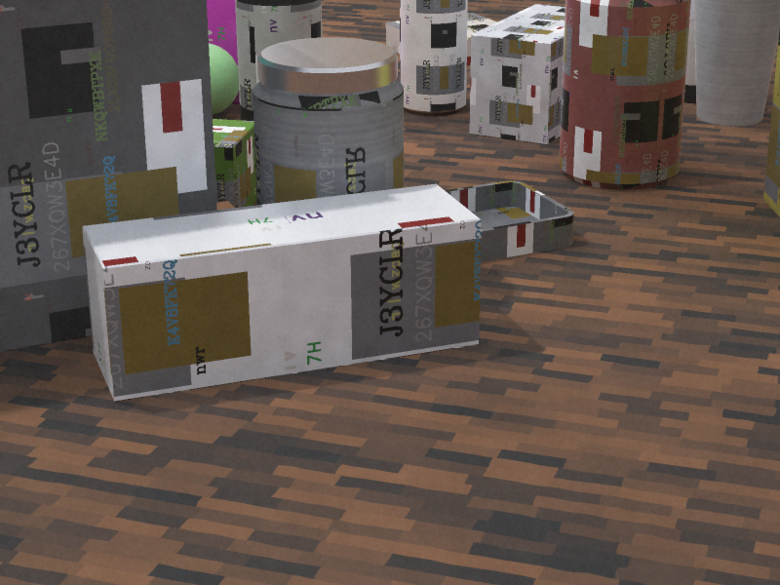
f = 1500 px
- In three-dimensional space, how far apart are point (249, 163) and the box near (281, 289)? (in centimetres) Digits only.
= 26
- Estimate the distance from the camera to point (652, 13). (in centimetres) Digits only.
= 97
- Depth reading at point (58, 180)? (in centimetres) Digits only.
= 76
- What distance separates the box near (281, 289) from the camera? (in centimetres) Digits only.
= 73
- Are the camera and point (147, 412) separated by more than 100 cm?
= No.
- For point (768, 20) and point (64, 131), which is farther from the camera?
= point (768, 20)
